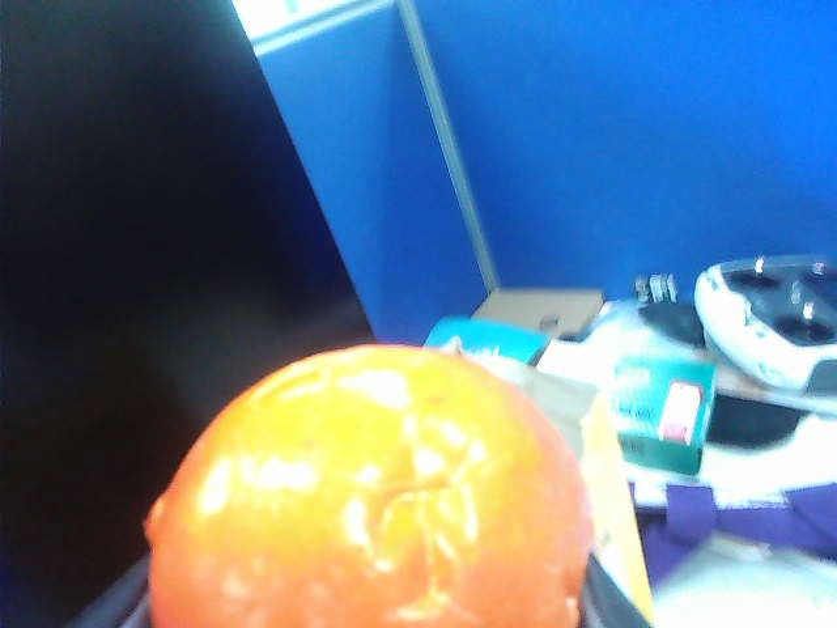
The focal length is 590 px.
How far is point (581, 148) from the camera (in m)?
0.699
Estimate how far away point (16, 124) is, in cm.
29.9
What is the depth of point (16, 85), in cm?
29.8
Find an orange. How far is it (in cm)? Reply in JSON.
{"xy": [375, 487], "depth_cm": 7.4}
